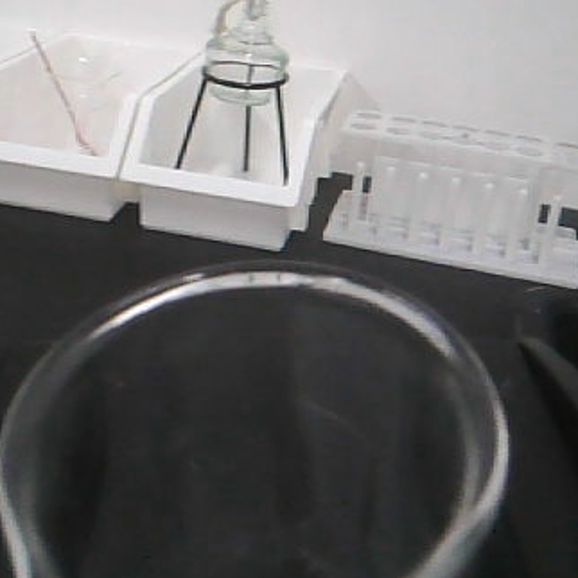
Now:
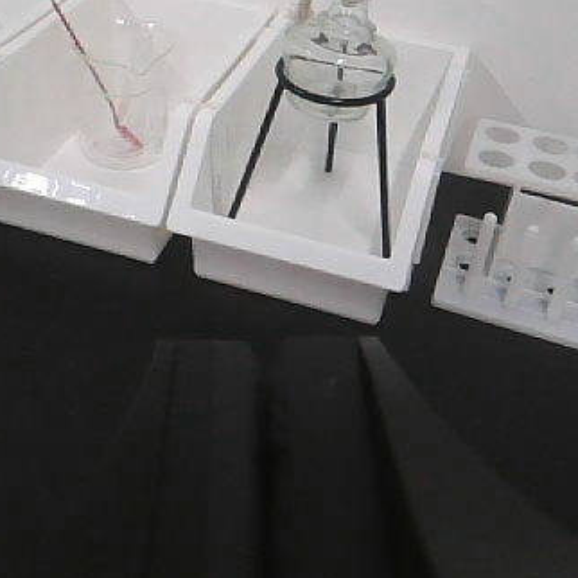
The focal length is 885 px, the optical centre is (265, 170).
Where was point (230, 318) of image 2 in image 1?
[170, 247]
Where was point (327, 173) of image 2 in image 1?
[245, 170]
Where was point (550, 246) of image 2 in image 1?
[405, 191]
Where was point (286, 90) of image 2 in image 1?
[209, 82]
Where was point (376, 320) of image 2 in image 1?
[280, 247]
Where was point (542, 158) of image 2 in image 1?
[397, 126]
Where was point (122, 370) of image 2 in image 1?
[88, 275]
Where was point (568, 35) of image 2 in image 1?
[415, 52]
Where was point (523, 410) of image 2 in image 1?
hidden
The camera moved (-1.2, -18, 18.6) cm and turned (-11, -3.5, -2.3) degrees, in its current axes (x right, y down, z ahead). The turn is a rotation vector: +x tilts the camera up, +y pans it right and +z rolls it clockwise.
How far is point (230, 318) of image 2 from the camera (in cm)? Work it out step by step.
In image 1: (170, 247)
Lens distortion: small
Corrected for the turn = (170, 247) rotated by (11, 3.5, 2.3) degrees = (225, 74)
Disparity in y = 74 - 318 = -244 px
Pixels from centre = 74 - 170 = -96 px
Depth = (focal length * move down - pixels from centre * move ahead) / disparity = (885 * (-18) - (-96) * 18.6) / (-244) = (-15930 - (-1785.6)) / (-244) = -14144.4 / (-244) = 58.0 cm
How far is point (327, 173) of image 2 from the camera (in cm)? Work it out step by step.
In image 1: (245, 170)
Lens distortion: small
Corrected for the turn = (245, 170) rotated by (11, 3.5, 2.3) degrees = (303, -2)
Disparity in y = -2 - 173 = -175 px
Pixels from centre = -2 - 170 = -172 px
Depth = (focal length * move down - pixels from centre * move ahead) / disparity = (885 * (-18) - (-172) * 18.6) / (-175) = (-15930 - (-3199.2)) / (-175) = -12730.8 / (-175) = 72.7 cm
